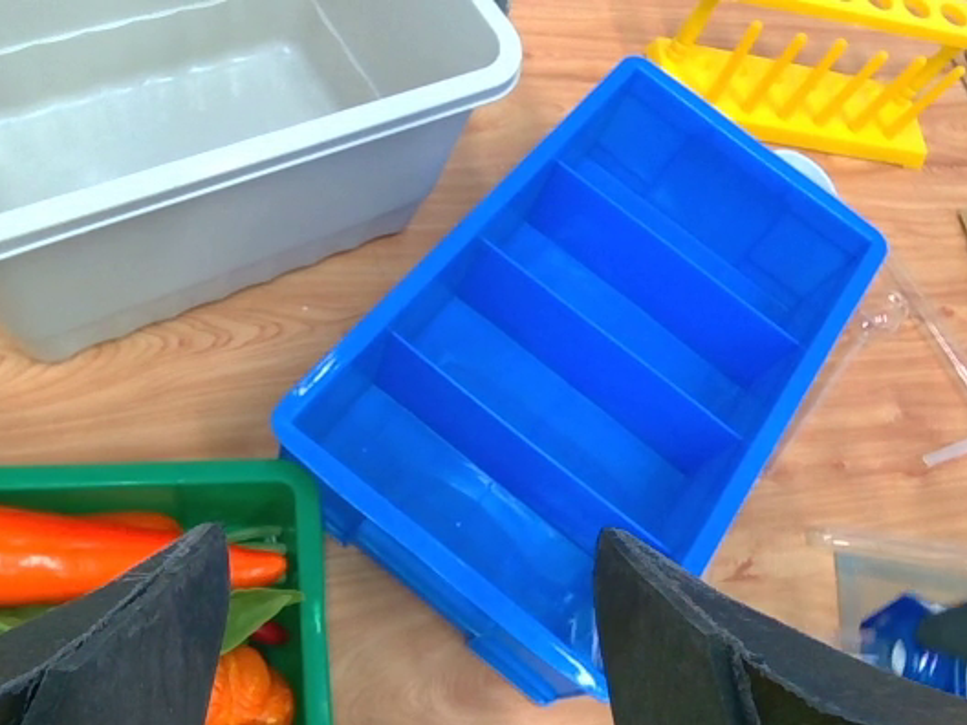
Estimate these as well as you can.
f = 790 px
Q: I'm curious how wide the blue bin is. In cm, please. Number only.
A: 19.7
